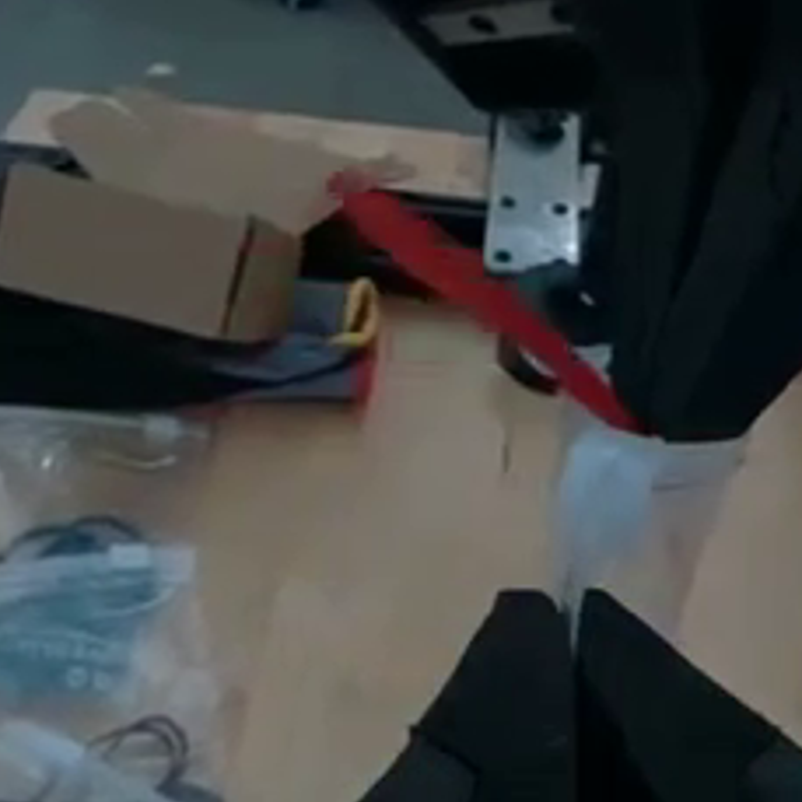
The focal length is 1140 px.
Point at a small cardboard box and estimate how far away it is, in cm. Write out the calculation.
Location: (155, 243)
Edges: (12, 171), (300, 256)
Size in pixels = √((300 - 12)² + (256 - 171)²) = 300 px
True size ≈ 12.3 cm
Distance = focal length × true size / size in pixels = 1140 × 12.3 / 300 = 46.7 cm
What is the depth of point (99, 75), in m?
2.295
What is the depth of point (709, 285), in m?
0.149
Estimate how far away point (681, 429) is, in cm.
14.8
